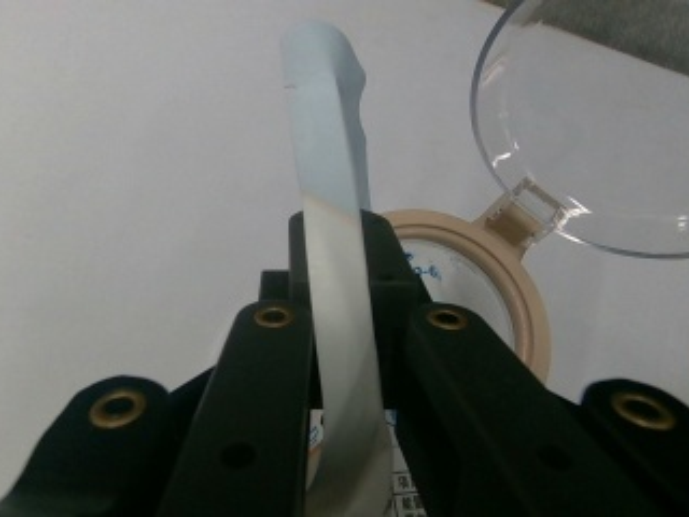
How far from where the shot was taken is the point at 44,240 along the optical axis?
0.767 feet

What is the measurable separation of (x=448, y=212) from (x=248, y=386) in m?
0.225

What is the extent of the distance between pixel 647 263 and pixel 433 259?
175 millimetres

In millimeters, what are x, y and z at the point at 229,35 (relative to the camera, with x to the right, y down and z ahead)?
(-74, -142, 291)

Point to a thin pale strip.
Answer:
(328, 130)

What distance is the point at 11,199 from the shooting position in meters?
0.238

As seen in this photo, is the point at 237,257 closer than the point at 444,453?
No

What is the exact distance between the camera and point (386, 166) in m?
0.275

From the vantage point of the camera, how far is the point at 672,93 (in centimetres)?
31.3

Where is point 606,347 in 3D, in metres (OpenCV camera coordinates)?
(0.136, 0.047, 0.256)

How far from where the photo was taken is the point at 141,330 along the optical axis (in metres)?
0.226

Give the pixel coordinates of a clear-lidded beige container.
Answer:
(494,281)

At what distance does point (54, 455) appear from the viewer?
0.052 meters

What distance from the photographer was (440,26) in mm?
315

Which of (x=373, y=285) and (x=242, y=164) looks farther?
(x=242, y=164)

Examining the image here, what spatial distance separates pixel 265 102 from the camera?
0.913ft

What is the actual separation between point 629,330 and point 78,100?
1.101 feet

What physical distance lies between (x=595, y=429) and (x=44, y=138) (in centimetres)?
29.3

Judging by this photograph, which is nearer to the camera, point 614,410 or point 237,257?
point 614,410
